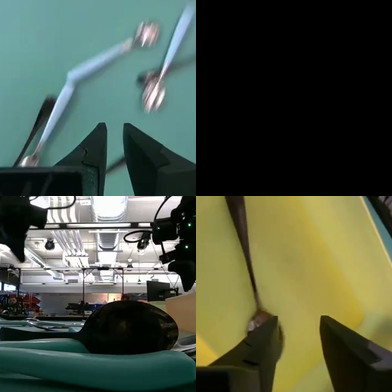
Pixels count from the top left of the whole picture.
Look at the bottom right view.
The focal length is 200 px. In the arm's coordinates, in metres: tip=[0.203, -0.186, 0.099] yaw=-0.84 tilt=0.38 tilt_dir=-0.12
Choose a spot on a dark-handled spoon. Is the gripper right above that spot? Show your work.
Dark-handled spoon: pixel (246, 251)
Spot straight below the gripper: (267, 300)
Error right in the image ~ -0.022 m
Error up in the image ~ 0.049 m
Image right, in the arm's axes = (cos(yaw), sin(yaw)) = (cos(-0.84), sin(-0.84)) = (0.667, -0.745)
Image up, in the arm's axes = (-sin(yaw), cos(yaw)) = (0.745, 0.667)
Move = error right * image right + error up * image up = -0.022 * (0.667, -0.745) + 0.049 * (0.745, 0.667) = (0.022, 0.049) m
Target = tip + move = (0.203, -0.186) + (0.022, 0.049) = (0.225, -0.137) m
Length of the move = sqrt(0.022**2 + 0.049**2) = 0.054 m
Lined up (within 0.02 m)? 0.054 >= 0.02, so no
